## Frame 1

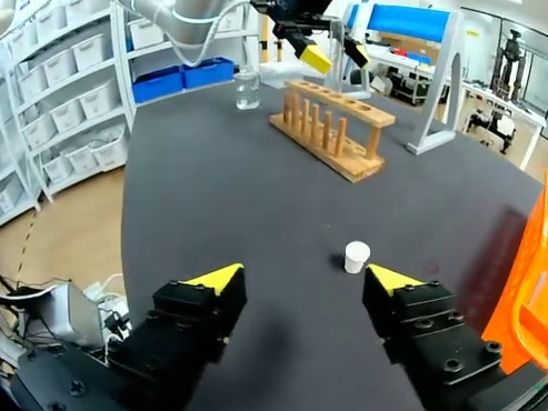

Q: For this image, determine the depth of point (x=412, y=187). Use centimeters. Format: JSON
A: {"answer_cm": 28.5}
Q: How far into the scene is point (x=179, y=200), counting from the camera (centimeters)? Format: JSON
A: {"answer_cm": 29.8}
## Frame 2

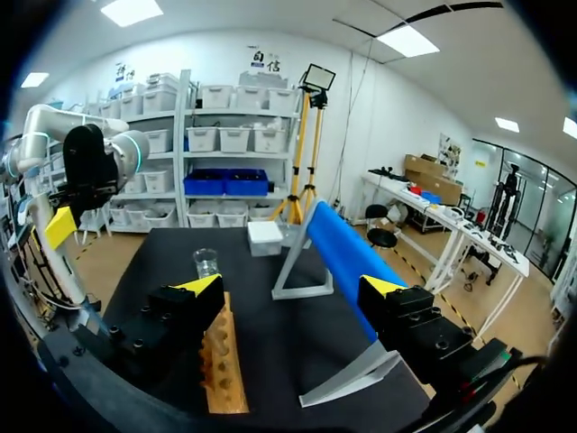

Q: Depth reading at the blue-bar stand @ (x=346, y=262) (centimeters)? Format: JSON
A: {"answer_cm": 23.9}
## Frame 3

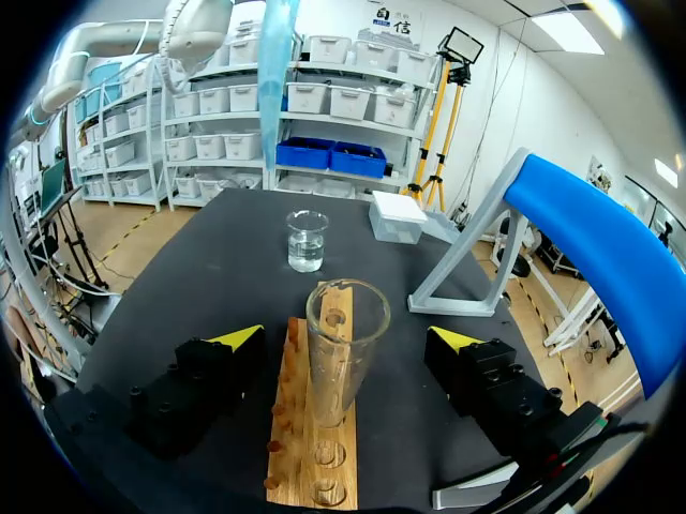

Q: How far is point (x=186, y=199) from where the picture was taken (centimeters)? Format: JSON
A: {"answer_cm": 183.0}
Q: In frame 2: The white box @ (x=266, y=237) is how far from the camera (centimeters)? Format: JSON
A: {"answer_cm": 60.8}
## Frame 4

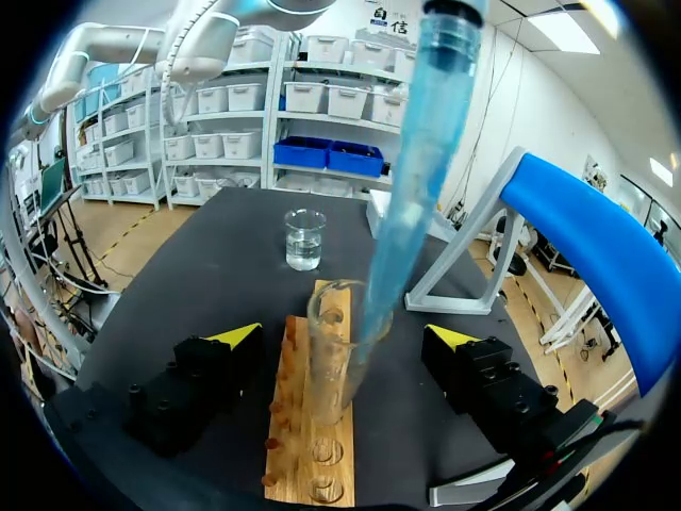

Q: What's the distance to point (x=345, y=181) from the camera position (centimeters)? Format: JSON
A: {"answer_cm": 205.4}
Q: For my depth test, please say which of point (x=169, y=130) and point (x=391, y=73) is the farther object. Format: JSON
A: {"answer": "point (x=169, y=130)"}
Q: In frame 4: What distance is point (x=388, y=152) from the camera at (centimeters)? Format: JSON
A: {"answer_cm": 208.1}
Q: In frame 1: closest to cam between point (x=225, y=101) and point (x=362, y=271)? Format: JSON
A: {"answer": "point (x=362, y=271)"}
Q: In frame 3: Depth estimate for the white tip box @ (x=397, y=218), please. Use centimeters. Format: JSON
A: {"answer_cm": 44.8}
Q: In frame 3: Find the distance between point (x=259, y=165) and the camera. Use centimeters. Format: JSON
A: {"answer_cm": 165.2}
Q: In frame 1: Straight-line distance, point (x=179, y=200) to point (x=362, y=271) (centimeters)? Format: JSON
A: {"answer_cm": 23.9}
